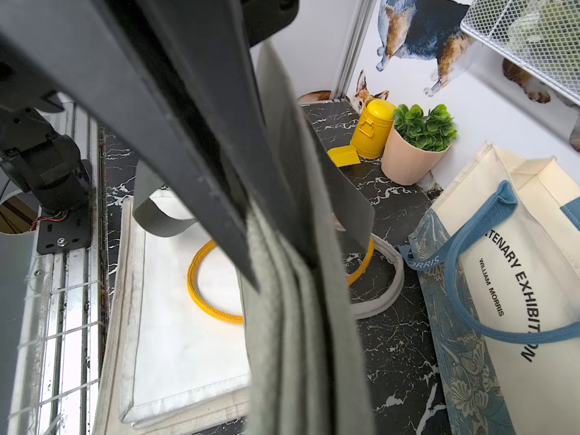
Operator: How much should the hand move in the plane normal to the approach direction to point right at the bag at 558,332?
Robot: 26.9 cm to the right and 13.8 cm down
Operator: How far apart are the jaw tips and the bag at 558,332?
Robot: 33.0 cm
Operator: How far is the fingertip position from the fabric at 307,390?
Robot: 5.0 cm
